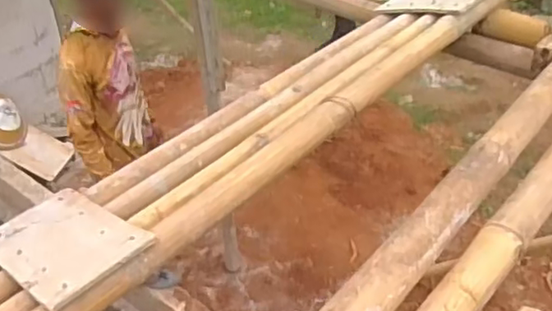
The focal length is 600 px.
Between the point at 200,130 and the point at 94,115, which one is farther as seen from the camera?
the point at 94,115

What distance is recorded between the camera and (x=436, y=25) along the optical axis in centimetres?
138.0

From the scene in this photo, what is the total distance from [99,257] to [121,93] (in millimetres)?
1657

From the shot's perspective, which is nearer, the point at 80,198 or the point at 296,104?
the point at 80,198

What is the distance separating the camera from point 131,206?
97.8cm

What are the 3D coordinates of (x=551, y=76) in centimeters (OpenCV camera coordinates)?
(50.3, -14.5, 112.0)

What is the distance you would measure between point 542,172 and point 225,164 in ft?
1.642

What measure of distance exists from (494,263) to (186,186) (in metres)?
0.492

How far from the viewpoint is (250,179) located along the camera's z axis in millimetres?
984

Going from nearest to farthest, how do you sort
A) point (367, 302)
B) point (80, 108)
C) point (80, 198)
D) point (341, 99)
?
point (367, 302), point (80, 198), point (341, 99), point (80, 108)

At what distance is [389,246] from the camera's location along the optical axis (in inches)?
30.02

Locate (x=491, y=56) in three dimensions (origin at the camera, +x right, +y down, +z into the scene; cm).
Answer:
(53.7, -24.7, 151.9)

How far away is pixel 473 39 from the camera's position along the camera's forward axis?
154.8cm

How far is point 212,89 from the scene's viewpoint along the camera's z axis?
242.6 centimetres

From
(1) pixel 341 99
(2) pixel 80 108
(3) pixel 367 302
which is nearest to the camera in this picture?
(3) pixel 367 302

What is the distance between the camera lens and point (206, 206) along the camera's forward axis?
92.1 cm

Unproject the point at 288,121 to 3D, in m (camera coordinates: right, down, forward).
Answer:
(0.024, -0.064, 1.129)

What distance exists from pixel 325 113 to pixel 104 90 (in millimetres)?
1478

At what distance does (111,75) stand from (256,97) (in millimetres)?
1286

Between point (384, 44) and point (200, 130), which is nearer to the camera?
point (200, 130)

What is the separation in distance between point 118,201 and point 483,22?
102.1 centimetres

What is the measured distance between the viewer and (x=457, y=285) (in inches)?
29.25

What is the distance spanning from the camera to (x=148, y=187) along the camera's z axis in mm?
1025
